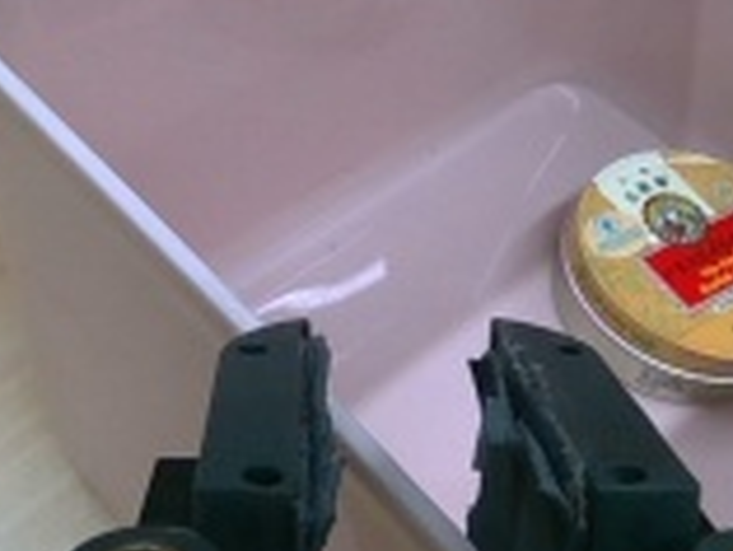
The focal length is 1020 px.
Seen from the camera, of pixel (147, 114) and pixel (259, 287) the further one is pixel (259, 287).
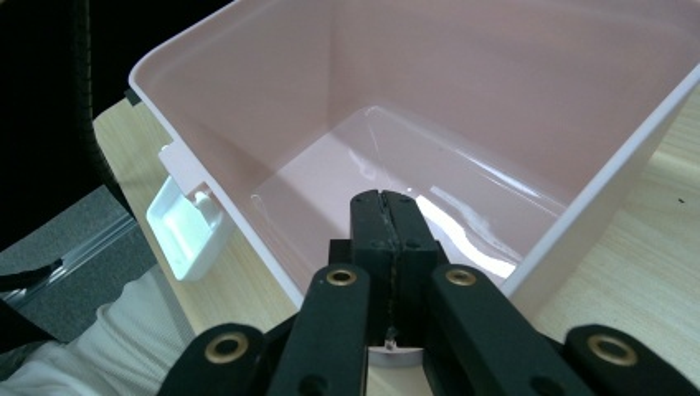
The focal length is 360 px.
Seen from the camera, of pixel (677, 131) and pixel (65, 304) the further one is pixel (65, 304).
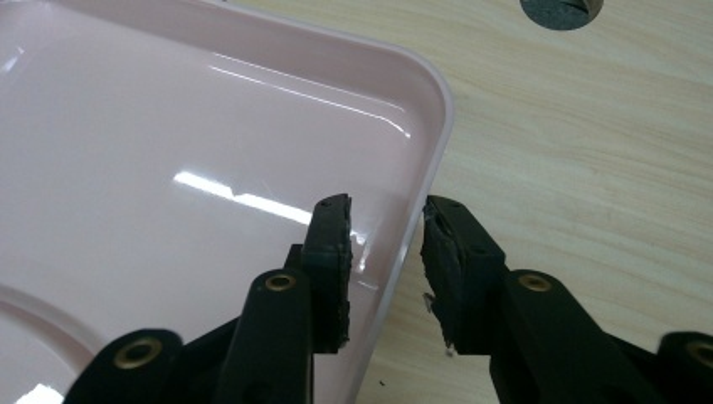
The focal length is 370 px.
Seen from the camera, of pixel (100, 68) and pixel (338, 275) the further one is pixel (100, 68).
